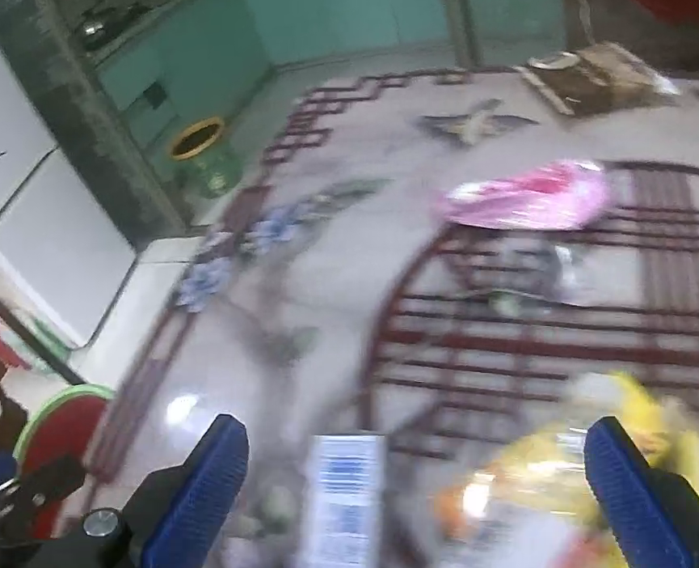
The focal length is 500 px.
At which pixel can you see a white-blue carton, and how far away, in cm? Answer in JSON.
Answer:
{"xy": [338, 558], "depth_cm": 22.3}

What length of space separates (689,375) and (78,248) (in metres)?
1.924

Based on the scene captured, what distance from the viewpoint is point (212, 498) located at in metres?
0.100

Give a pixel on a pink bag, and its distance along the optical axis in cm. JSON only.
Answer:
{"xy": [528, 206], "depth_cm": 38.4}

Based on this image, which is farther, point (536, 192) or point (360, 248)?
point (360, 248)

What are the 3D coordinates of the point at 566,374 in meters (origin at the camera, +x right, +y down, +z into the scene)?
(0.141, 0.059, 0.300)

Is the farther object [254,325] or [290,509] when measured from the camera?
[254,325]

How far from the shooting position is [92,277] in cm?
176.4

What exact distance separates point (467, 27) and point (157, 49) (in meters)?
1.557

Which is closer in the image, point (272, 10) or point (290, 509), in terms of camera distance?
point (290, 509)

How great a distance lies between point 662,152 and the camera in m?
0.403

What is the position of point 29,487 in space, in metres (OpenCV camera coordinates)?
(-0.148, 0.088, 0.176)

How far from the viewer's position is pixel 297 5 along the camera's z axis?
8.005 feet

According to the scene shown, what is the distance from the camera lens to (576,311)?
1.071 ft

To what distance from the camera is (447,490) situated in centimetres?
24.2

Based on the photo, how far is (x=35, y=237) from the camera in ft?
4.949

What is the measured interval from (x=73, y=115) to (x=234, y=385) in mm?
1725

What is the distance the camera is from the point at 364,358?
14.27 inches

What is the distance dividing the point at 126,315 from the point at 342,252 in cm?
157.7

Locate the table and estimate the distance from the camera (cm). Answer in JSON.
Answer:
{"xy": [270, 364], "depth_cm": 38.8}
